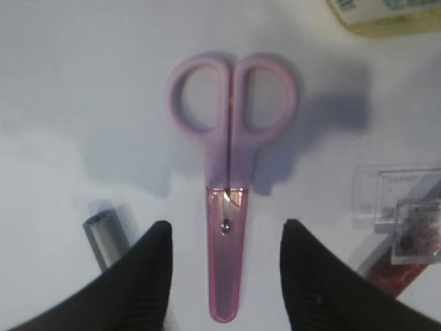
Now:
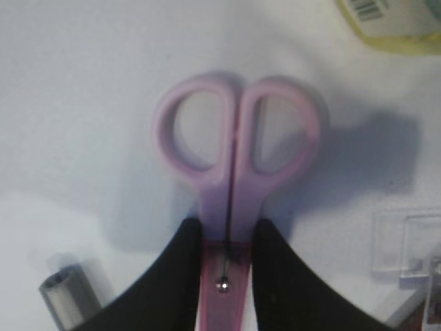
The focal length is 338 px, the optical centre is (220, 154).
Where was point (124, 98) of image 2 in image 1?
[156, 71]
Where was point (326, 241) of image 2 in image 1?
[315, 192]
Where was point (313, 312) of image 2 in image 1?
on the gripper
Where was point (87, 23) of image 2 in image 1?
[130, 10]
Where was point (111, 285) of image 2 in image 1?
[139, 226]
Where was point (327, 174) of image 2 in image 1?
[316, 136]
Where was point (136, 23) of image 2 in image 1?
[167, 11]
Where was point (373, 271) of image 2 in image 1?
[353, 217]
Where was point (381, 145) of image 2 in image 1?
[359, 112]
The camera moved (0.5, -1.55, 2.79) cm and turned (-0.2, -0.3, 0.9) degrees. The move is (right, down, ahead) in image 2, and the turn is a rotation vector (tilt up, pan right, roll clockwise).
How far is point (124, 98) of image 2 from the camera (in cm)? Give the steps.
Match in image 1: (156, 71)
Lens distortion: small
With the camera's turn undone = (156, 71) rotated by (0.2, 0.3, -0.9) degrees = (156, 71)
Shift in x = 156 - 124 = 32 px
Pixels from centre = 156 - 220 = -64 px
Depth = (focal length * move right - pixels from centre * move ahead) / shift = (338 * 0.5 - (-64) * 2.79) / 32 = (169 - (-178.56)) / 32 = 347.56 / 32 = 10.9 cm
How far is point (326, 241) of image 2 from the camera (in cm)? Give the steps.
Match in image 1: (315, 192)
Lens distortion: small
With the camera's turn undone = (315, 192) rotated by (0.2, 0.3, -0.9) degrees = (317, 189)
Shift in y = 189 - 241 = -52 px
Pixels from centre = 189 - 154 = 35 px
Depth = (focal length * move down - pixels from centre * move ahead) / shift = (338 * (-1.55) - 35 * 2.79) / (-52) = (-523.9 - 97.65) / (-52) = -621.55 / (-52) = 12.0 cm
